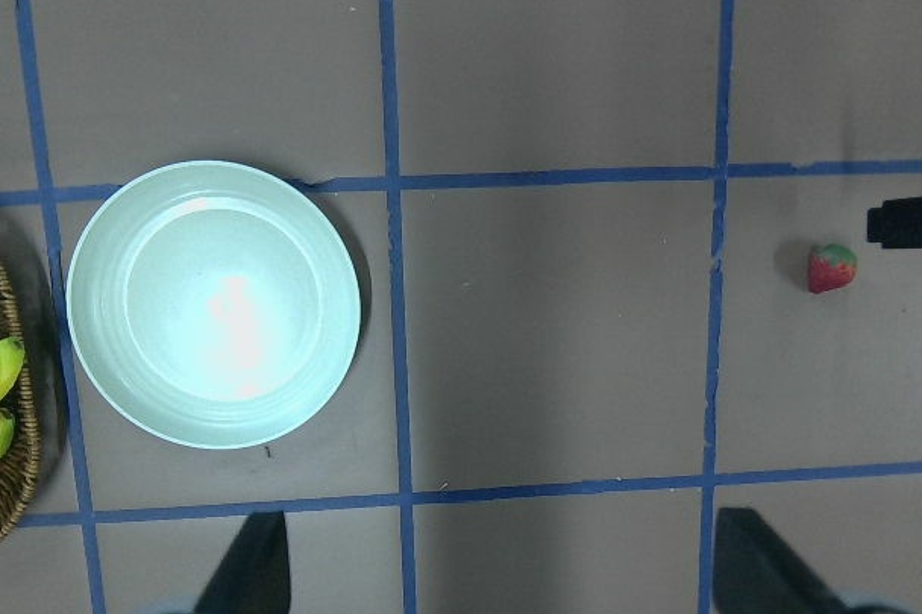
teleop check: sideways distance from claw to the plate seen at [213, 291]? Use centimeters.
left by 18.5
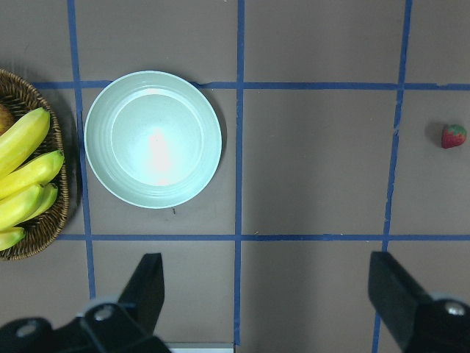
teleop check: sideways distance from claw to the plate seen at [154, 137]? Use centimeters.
left by 14.7
